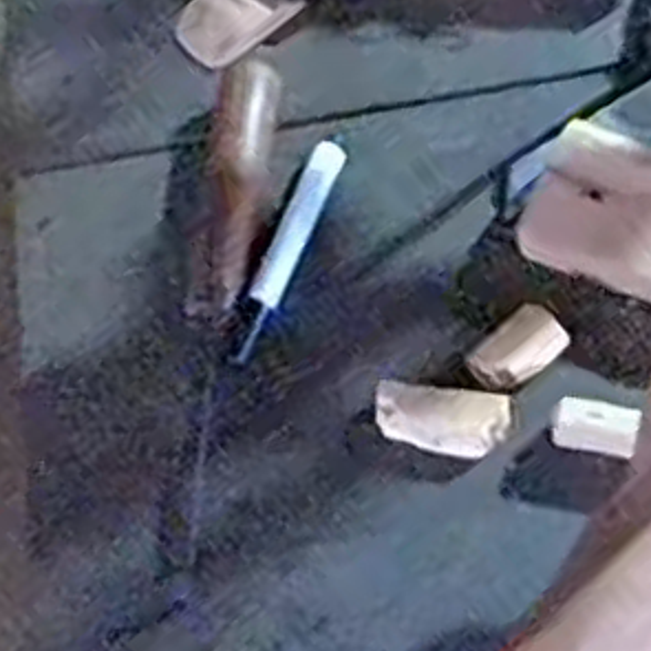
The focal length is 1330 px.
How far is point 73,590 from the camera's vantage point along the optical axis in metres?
0.63

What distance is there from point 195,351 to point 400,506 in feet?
0.44

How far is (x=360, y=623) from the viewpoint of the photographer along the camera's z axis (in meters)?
0.61

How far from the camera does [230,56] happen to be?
0.76 metres

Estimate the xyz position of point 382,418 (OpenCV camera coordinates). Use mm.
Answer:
(28, 45, 649)

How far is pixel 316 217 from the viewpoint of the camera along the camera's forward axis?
713mm

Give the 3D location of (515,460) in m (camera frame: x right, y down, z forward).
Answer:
(0.091, 0.065, 0.635)

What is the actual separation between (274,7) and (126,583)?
0.34 m

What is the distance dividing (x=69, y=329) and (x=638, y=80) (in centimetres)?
33.5

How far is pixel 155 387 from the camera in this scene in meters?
0.68

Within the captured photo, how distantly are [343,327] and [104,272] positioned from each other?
0.431ft

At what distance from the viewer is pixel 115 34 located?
0.79m

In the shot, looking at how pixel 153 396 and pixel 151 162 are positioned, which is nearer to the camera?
pixel 153 396

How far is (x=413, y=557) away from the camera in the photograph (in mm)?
625

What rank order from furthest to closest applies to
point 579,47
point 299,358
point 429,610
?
point 579,47 → point 299,358 → point 429,610

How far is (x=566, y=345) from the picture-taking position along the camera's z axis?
65.2cm

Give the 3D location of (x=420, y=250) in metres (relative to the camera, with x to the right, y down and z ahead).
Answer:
(0.050, -0.039, 0.707)

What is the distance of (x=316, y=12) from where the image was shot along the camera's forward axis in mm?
782

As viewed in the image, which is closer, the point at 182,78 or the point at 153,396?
the point at 153,396

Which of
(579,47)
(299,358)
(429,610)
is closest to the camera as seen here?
(429,610)

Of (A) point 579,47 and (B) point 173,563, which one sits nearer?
(B) point 173,563

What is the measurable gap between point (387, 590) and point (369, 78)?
300 mm

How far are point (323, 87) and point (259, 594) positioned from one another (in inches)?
11.58
